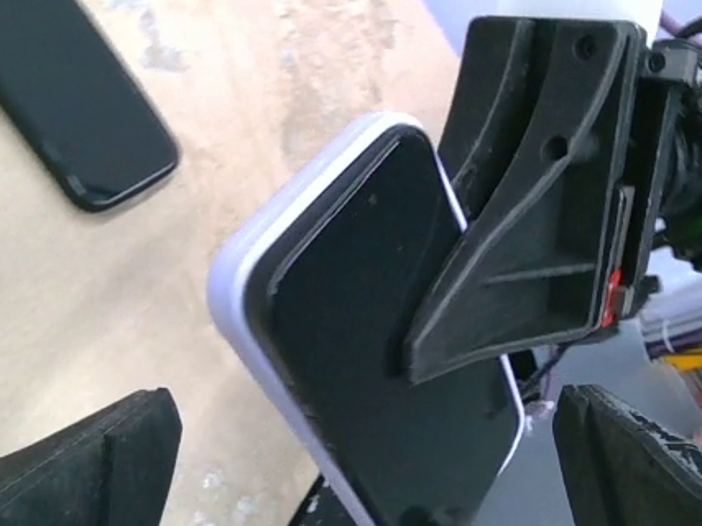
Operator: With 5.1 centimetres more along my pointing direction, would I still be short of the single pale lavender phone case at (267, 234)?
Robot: Nope
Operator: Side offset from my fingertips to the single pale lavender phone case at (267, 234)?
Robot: It's 2.2 centimetres left.
